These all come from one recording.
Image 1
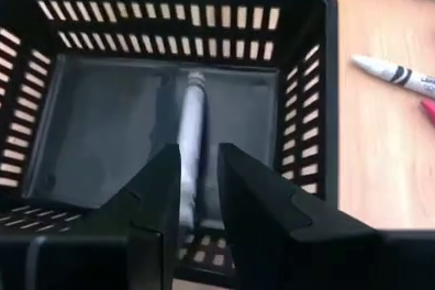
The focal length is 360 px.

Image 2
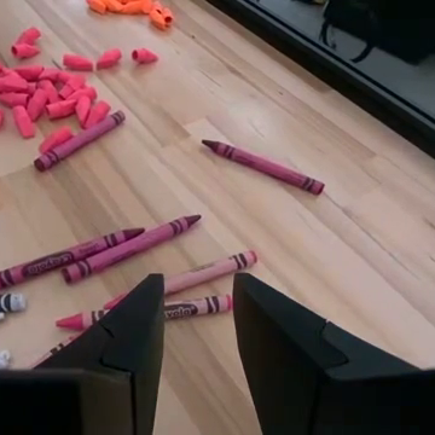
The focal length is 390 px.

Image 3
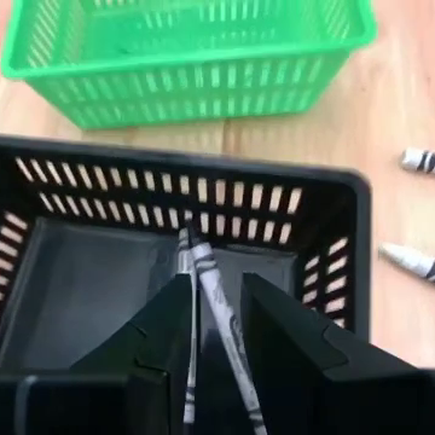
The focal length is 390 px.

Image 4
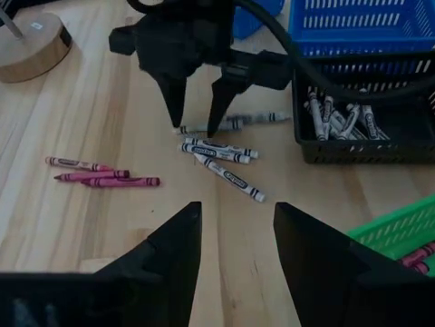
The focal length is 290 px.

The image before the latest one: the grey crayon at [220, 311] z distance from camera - 15.2 centimetres
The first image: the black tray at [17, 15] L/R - Left
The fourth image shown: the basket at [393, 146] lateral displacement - Right by 14.0 centimetres
